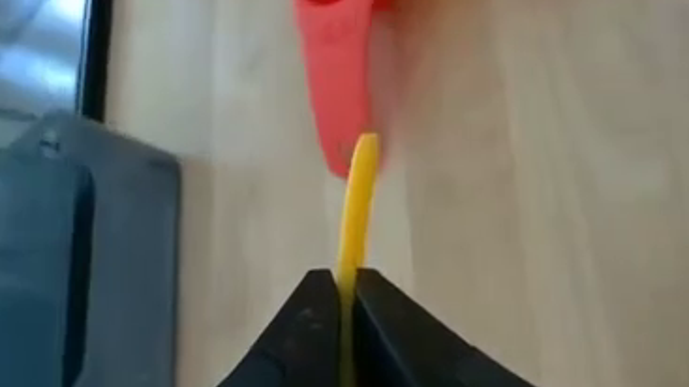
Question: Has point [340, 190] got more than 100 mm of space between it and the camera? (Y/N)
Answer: Y

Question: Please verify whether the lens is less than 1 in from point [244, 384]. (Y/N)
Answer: N

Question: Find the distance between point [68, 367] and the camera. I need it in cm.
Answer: Approximately 41.2 cm.

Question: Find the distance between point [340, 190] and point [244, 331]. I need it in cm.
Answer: I get 9.4 cm.

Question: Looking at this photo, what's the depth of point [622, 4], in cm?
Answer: Point [622, 4] sits about 20.7 cm away.

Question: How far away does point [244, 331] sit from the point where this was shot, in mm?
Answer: It's about 314 mm away.

